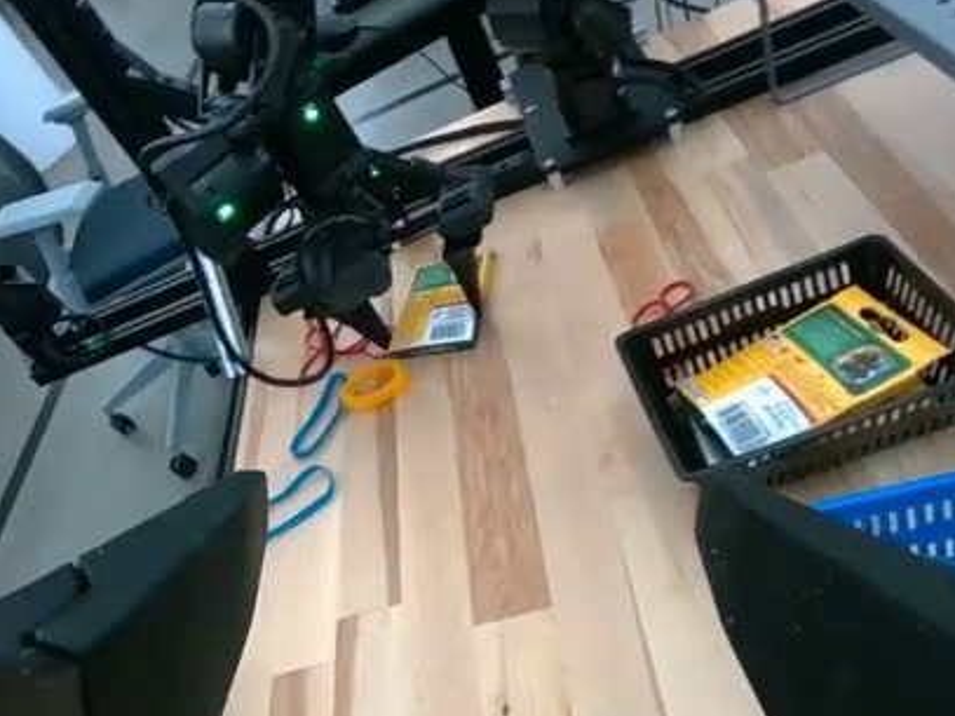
**Question:** So how far away from us is the yellow card packet at (806,367) in this picture (metres)? Just the number.
**Answer:** 0.405

**Question:** In which direction and by how much should the end effector translate sideways to align with the yellow card packet at (806,367) (metres)?
**Answer:** right: 0.200

